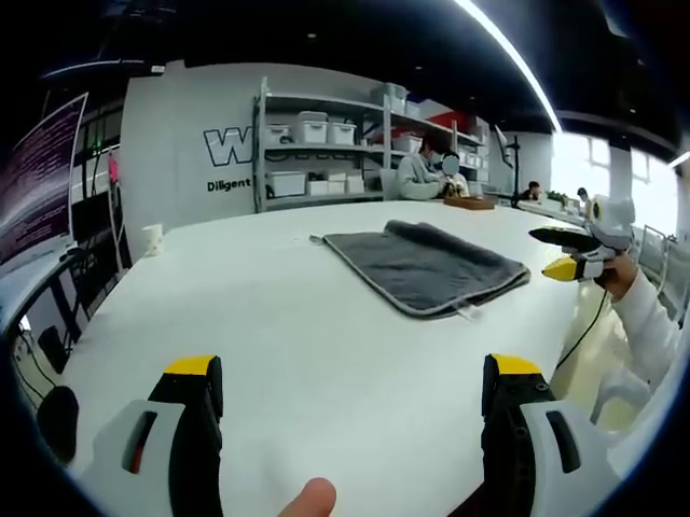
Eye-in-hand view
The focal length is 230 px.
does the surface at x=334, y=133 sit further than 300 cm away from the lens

No.

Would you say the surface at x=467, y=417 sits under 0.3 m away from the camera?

Yes.

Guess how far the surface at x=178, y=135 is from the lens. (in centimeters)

173.4 cm.

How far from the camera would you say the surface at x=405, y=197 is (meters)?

It's about 1.678 m away.

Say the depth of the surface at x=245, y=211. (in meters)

Around 2.511 m.

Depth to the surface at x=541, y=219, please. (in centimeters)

I'd estimate 115.0 cm.

